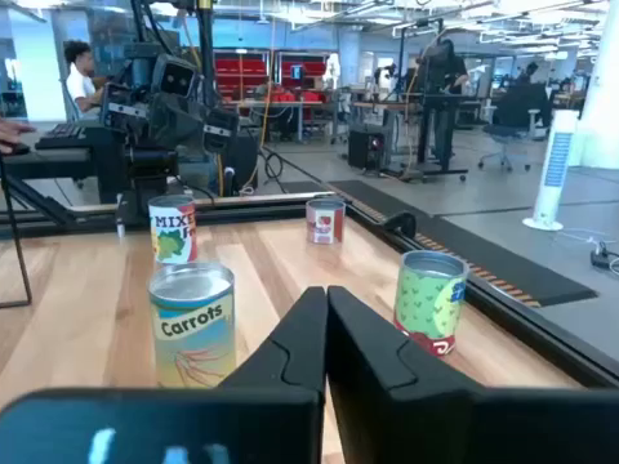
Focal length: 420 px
[request] Seen from the wrist camera, if a straight sideways move brings the gripper against the wide can near (190, 288), which side of the wide can near (190, 288), left or right, stays untouched?
[reply] Left.
[request] If a robot asked for the leftmost of the green can near (432, 275) and the wide can near (190, 288) picked the green can near (432, 275), did it make a mistake?
[reply] Yes.
[request] Would a rule saying the gripper must be to the left of the green can near (432, 275), in the camera's view, be satisfied?
[reply] Yes.
